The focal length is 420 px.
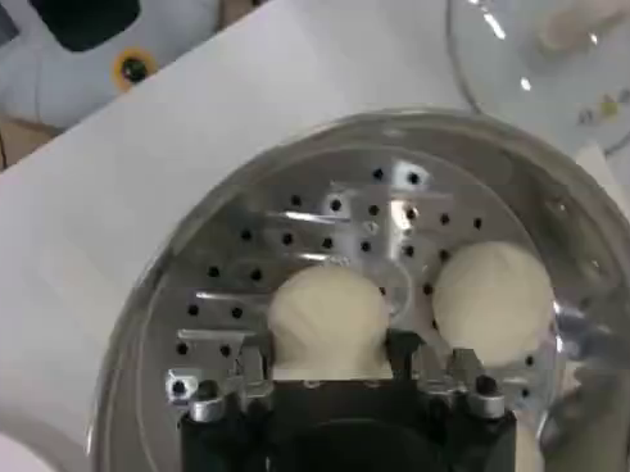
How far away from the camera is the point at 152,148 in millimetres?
371

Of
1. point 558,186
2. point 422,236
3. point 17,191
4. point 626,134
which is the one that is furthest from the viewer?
point 626,134

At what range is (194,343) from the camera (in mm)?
240

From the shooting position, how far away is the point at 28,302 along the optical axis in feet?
1.16

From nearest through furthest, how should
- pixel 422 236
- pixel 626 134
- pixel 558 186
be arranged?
pixel 558 186, pixel 422 236, pixel 626 134

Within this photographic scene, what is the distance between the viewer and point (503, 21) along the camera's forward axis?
1.434 feet

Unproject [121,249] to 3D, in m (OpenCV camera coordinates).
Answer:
(-0.172, 0.012, 0.368)

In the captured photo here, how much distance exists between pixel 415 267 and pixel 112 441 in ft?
0.63

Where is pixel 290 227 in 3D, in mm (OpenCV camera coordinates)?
(-15, -5, 250)

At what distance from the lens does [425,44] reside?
1.379ft

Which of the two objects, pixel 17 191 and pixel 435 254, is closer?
pixel 435 254

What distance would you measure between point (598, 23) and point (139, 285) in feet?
1.61

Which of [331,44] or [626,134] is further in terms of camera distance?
[626,134]

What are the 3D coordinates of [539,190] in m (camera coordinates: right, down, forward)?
(0.127, -0.026, 0.237)

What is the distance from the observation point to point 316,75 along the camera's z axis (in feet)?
1.31

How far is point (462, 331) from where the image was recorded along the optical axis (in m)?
0.25

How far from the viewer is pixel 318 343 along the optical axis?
189 mm

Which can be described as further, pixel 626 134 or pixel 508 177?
pixel 626 134

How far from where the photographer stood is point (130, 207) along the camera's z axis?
0.37 meters

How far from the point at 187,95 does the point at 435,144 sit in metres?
0.24

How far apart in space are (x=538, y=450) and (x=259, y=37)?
39.4 centimetres

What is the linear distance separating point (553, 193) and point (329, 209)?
0.12 meters

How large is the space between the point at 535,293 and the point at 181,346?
205mm
